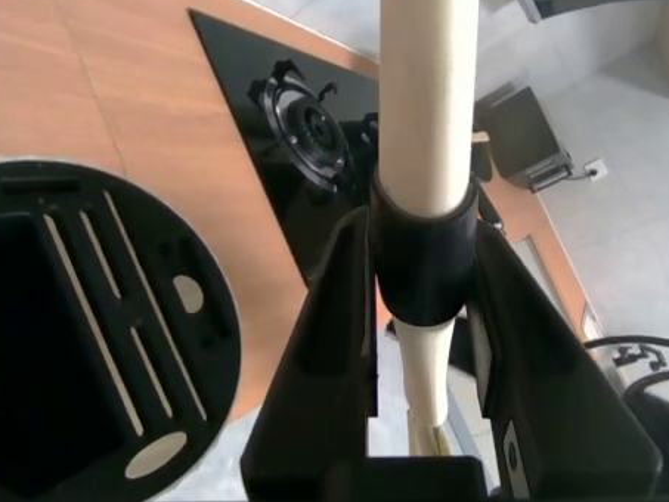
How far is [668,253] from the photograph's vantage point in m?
1.654

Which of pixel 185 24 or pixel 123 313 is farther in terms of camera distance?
pixel 185 24

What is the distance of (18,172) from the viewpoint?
188 mm

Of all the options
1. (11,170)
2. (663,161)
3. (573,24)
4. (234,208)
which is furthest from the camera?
(663,161)

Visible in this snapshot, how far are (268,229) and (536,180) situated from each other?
4.516 ft

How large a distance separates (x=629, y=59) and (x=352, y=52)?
1.244m

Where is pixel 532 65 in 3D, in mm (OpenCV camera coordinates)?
(647, -607, 1489)

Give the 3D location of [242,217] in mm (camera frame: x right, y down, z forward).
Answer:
(-109, -41, 597)

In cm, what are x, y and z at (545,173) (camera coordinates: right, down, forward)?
(76.6, -28.2, 165.0)

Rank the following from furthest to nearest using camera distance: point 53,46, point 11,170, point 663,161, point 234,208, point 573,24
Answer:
point 663,161
point 573,24
point 234,208
point 53,46
point 11,170

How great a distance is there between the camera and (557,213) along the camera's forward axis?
1.856m

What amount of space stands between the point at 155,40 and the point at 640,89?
1.731 m

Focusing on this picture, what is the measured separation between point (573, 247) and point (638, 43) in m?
0.778

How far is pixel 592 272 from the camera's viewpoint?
1808 millimetres

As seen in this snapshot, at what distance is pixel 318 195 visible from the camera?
2.435ft

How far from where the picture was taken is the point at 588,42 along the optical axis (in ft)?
4.719

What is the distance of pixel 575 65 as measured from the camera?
1594 mm

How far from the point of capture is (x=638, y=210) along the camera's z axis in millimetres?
1694

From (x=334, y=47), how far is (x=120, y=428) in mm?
938

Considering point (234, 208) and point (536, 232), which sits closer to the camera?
point (234, 208)

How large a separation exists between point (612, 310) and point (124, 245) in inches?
78.53

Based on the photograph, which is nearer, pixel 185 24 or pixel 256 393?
pixel 256 393

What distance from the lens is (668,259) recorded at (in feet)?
5.435
